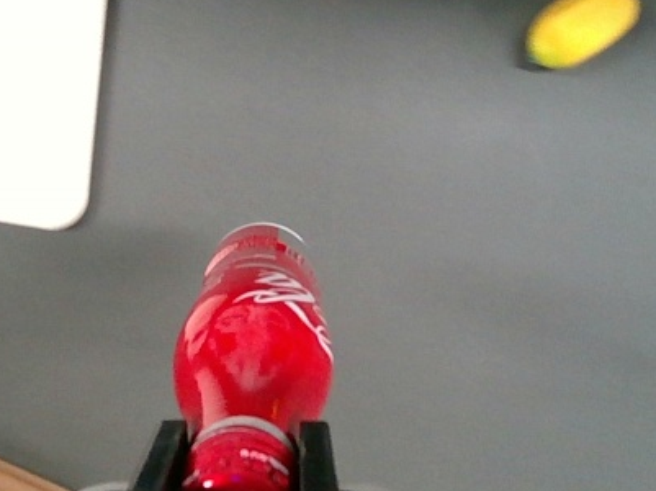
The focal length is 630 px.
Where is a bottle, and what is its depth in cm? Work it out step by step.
Location: (256, 333)
Edge pixels: (177, 401), (326, 401)
Apparent size = 326 − 177 = 149 px
Real size ≈ 4.0 cm
Distance from the camera = focal length × real size ÷ apparent size = 630 × 4.0 ÷ 149 = 16.9 cm
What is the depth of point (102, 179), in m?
0.556
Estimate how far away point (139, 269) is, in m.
0.574
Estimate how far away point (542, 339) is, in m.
0.587
